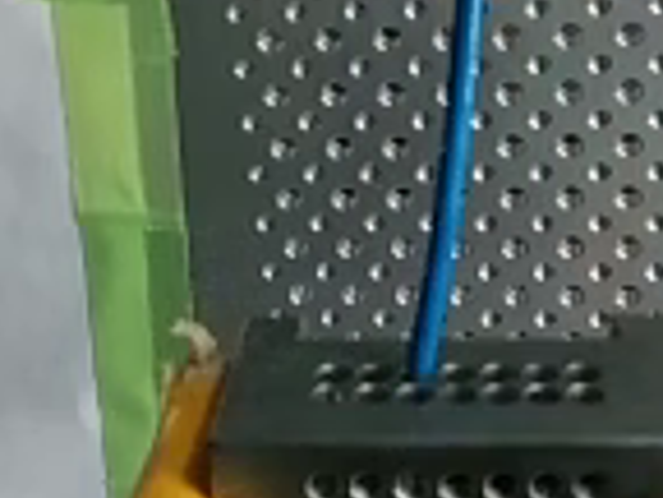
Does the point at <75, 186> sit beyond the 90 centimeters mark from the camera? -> No
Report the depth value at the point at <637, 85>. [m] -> 0.458 meters
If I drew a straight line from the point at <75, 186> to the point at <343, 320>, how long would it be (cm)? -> 10.9 centimeters
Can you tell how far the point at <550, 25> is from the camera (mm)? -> 448 millimeters
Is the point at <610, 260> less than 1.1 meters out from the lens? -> Yes
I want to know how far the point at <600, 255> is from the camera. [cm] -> 48.7 centimeters
